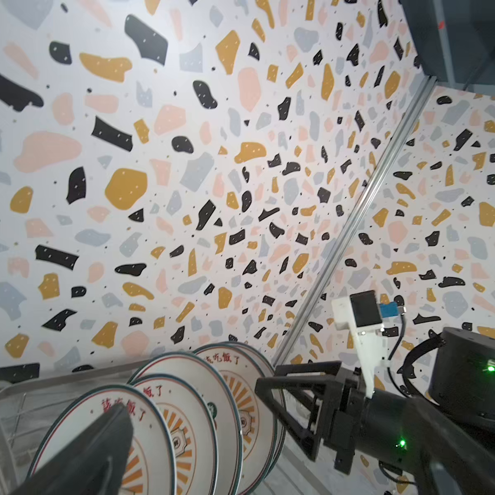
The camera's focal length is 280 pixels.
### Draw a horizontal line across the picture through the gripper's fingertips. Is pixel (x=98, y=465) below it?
yes

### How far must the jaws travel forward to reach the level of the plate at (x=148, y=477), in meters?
0.092 meters

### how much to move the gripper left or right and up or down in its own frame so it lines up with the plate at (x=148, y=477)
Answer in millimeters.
left by 111 millimeters, down by 206 millimeters

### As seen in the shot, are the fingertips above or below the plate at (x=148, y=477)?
above

